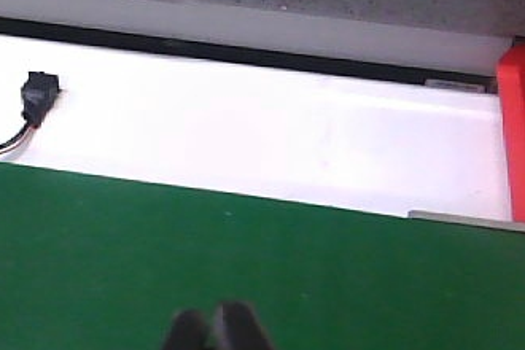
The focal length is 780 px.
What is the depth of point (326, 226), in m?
0.37
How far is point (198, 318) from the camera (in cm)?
10.9
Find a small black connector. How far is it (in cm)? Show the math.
Pixel: (42, 89)
Edge pixels: (24, 119), (50, 73)
Size in the image = sqrt((50 - 24)^2 + (119 - 73)^2) = 53 px
Actual size: about 3.7 cm
Distance = focal length * actual size / size in the image = 780 * 3.7 / 53 = 54.5 cm
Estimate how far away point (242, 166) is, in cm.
48.5
